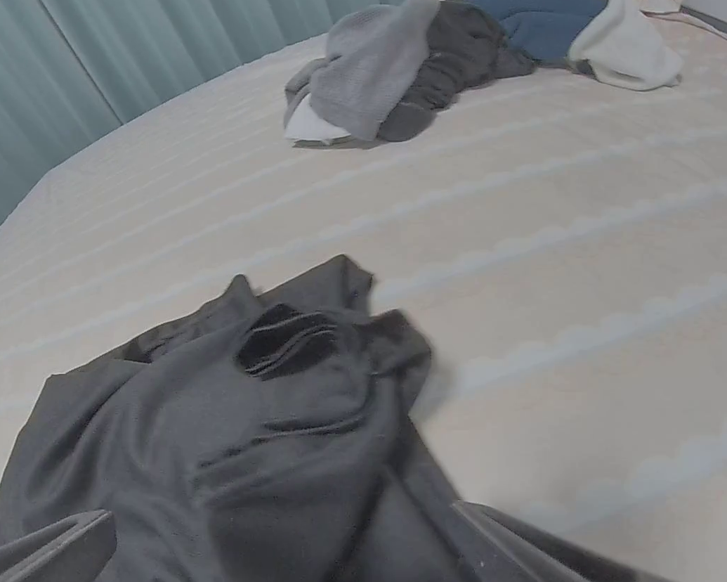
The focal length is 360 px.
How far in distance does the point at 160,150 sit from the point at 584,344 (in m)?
0.73

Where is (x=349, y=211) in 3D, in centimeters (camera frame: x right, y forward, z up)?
(-1.0, 30.8, 6.7)

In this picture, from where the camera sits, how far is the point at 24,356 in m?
0.28

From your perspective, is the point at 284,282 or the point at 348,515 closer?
the point at 348,515

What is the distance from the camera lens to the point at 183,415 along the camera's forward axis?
173mm

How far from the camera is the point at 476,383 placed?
0.18 meters

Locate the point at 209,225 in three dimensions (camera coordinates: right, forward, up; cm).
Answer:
(-15.5, 35.2, 7.0)

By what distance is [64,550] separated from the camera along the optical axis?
4.7 centimetres

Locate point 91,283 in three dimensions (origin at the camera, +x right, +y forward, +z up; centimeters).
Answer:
(-30.8, 34.4, 1.6)

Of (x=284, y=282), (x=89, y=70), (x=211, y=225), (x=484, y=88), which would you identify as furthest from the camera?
(x=89, y=70)

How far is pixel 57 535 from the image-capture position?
0.05 m

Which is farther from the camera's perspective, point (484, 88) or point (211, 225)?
point (484, 88)

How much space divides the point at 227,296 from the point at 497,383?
0.18 meters

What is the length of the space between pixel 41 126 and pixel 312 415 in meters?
1.96

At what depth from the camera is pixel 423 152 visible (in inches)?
13.79

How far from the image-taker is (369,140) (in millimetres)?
368

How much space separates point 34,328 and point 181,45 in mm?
1404

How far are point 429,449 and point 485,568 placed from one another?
9.0 cm

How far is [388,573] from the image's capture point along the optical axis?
120 mm

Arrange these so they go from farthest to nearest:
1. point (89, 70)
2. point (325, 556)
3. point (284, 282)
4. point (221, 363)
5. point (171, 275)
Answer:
point (89, 70), point (171, 275), point (284, 282), point (221, 363), point (325, 556)

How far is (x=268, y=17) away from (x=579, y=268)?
1.53 metres

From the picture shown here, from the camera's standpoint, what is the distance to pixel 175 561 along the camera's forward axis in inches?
4.99

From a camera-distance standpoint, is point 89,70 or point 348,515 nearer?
point 348,515
